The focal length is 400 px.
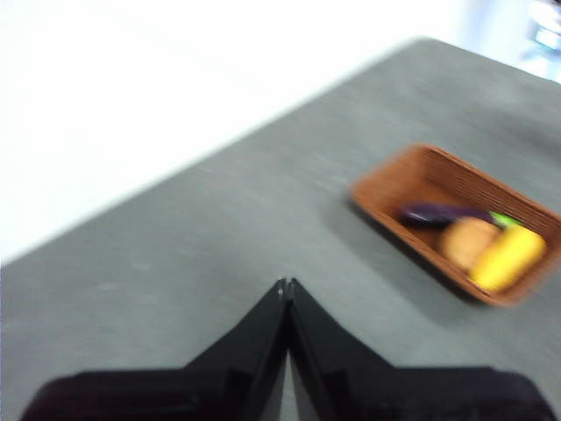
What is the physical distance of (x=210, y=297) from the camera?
0.648 metres

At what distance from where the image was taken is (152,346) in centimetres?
60.3

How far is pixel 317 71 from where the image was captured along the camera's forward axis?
992mm

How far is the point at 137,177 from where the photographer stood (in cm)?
84.4

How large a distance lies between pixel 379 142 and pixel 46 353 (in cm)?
71.7

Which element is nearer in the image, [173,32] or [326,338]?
[326,338]

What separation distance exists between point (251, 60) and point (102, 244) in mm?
482

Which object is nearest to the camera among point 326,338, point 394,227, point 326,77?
point 326,338

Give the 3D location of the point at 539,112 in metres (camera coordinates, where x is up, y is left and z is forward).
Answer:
(0.208, -0.532, 0.842)

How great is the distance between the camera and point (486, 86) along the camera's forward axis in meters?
0.926

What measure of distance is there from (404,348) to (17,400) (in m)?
0.558

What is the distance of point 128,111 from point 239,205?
0.272 metres

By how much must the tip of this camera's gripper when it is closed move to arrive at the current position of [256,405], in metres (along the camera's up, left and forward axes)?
(-0.012, 0.006, -0.054)

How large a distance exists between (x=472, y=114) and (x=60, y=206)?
2.855ft

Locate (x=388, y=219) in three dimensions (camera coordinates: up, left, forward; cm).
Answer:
(-1.3, -16.3, 63.6)

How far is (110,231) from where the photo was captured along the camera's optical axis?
0.781 m

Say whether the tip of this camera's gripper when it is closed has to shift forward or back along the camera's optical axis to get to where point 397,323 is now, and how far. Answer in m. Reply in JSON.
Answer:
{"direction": "forward", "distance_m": 0.440}

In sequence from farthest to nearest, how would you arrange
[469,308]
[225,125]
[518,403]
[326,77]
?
1. [326,77]
2. [225,125]
3. [469,308]
4. [518,403]

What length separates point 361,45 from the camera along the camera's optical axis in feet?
3.386

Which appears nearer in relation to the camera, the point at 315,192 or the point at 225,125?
the point at 315,192

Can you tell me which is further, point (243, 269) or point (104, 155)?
point (104, 155)

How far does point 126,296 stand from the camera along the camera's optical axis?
2.209 feet

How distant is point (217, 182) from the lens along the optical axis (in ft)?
2.738

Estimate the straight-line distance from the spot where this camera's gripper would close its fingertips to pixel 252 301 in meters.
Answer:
0.516

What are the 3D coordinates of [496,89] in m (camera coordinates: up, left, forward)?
(0.280, -0.479, 0.916)

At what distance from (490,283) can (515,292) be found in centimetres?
3.1

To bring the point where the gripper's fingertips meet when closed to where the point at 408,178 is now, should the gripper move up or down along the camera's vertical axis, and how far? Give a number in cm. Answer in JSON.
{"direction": "up", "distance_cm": 8.8}
